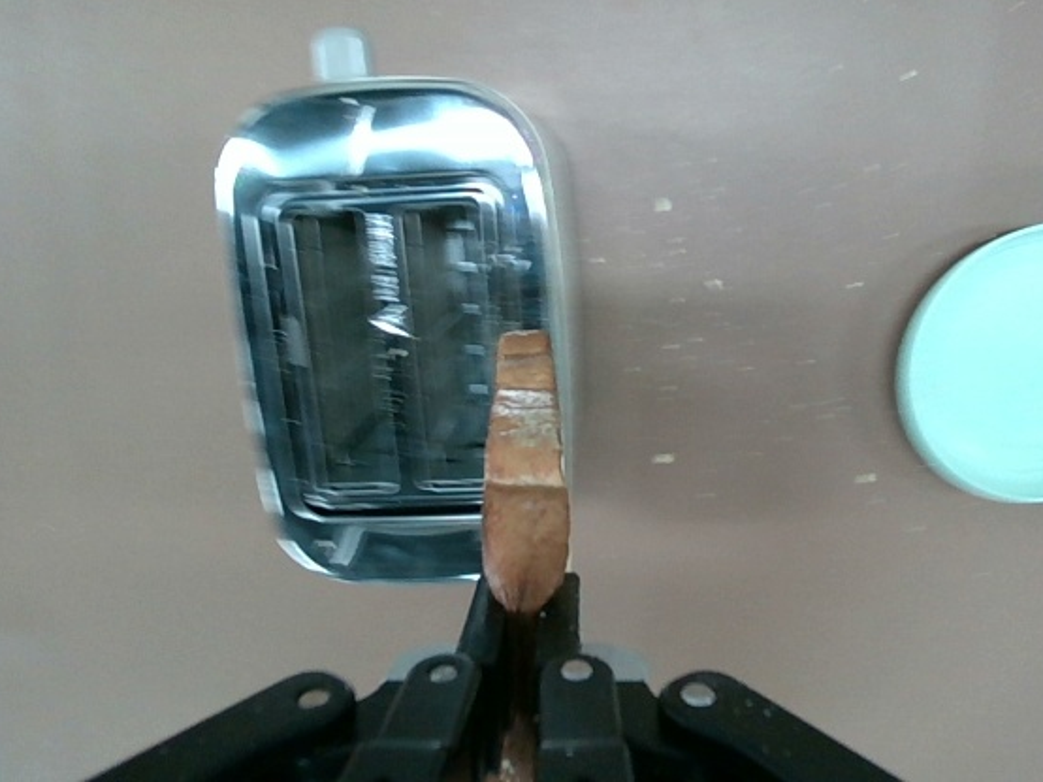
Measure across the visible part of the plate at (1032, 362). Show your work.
Actual size: about 19.4 cm
Opposite edges: (1032, 227), (1032, 502)
Size in pixels = 502 - 227 = 275 px
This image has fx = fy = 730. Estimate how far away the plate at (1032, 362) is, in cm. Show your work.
Depth = focal length * actual size / size in pixels = 730 * 19.4 / 275 = 51.5 cm
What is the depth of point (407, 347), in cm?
34.6
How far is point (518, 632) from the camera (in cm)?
13.8
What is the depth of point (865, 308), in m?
0.509
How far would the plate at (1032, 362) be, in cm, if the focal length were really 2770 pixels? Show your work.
Depth = focal length * actual size / size in pixels = 2770 * 19.4 / 275 = 195.4 cm
